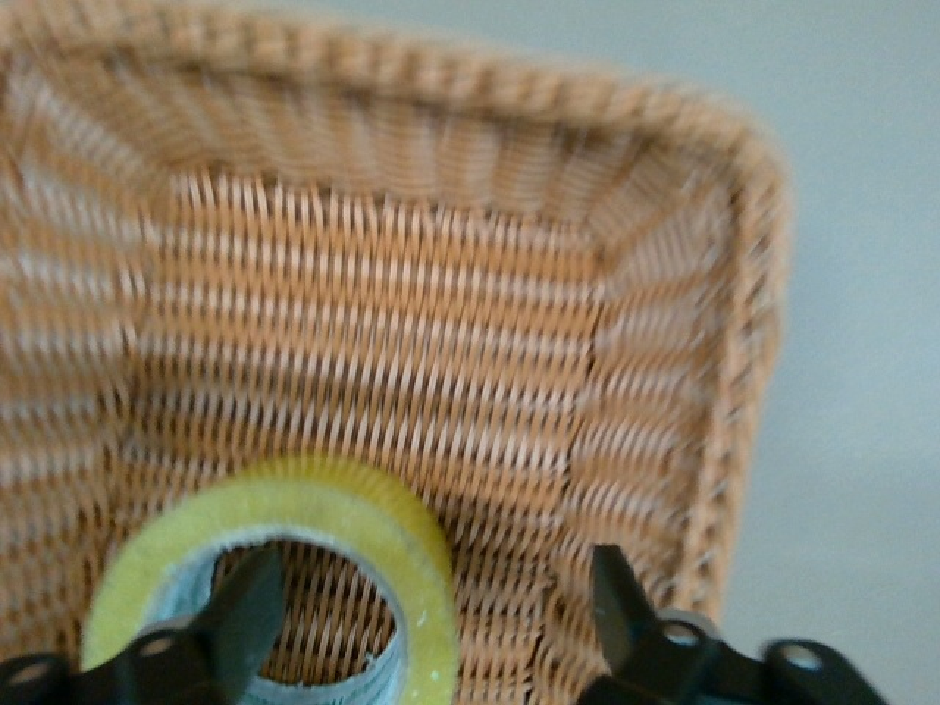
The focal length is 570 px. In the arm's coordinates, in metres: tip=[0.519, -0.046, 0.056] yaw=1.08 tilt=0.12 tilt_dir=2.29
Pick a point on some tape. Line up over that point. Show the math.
Tape: at (338, 505)
Going straight down, the gripper lands at: (437, 533)
Error right in the image ≈ -0.029 m
Error up in the image ≈ 0.015 m
Image right, in the arm's axes = (cos(yaw), sin(yaw)) = (cos(1.08), sin(1.08)) = (0.471, 0.882)
Image up, in the arm's axes = (-sin(yaw), cos(yaw)) = (-0.882, 0.471)
Move = error right · image right + error up · image up = -0.029 · (0.471, 0.882) + 0.015 · (-0.882, 0.471) = (-0.027, -0.019) m
Goal = tip + move = (0.519, -0.046) + (-0.027, -0.019) = (0.492, -0.065) m
Distance to move = √((-0.027)² + (-0.019)²) = 0.033 m
Lined up to begin with (within 0.02 m)? 0.033 ≥ 0.02, so no
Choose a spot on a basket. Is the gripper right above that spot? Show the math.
Basket: at (485, 275)
Going straight down, the gripper lands at: (437, 533)
Error right in the image ≈ 0.020 m
Error up in the image ≈ 0.090 m
Image right, in the arm's axes = (cos(yaw), sin(yaw)) = (cos(1.08), sin(1.08)) = (0.471, 0.882)
Image up, in the arm's axes = (-sin(yaw), cos(yaw)) = (-0.882, 0.471)
Move = error right · image right + error up · image up = 0.020 · (0.471, 0.882) + 0.090 · (-0.882, 0.471) = (-0.070, 0.060) m
Goal = tip + move = (0.519, -0.046) + (-0.070, 0.060) = (0.449, 0.014) m
Distance to move = √((-0.070)² + 0.060²) = 0.092 m
Lined up (within 0.02 m)? 0.092 ≥ 0.02, so no
